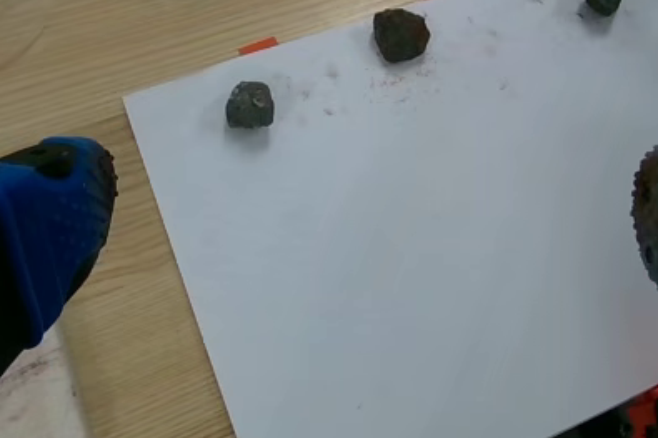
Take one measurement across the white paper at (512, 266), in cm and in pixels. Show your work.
True size ~ 21.3 cm
Endpoints: (422, 2), (568, 427)
Size in the image = sqrt((568 - 422)**2 + (427 - 2)**2) = 449 px
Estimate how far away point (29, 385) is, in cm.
24.2
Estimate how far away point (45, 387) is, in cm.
24.2
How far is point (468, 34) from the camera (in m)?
0.337
